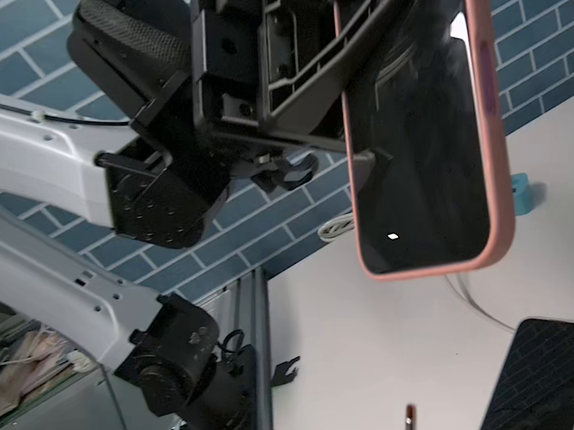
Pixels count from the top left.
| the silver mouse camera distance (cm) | silver mouse not found |
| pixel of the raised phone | (416, 125) |
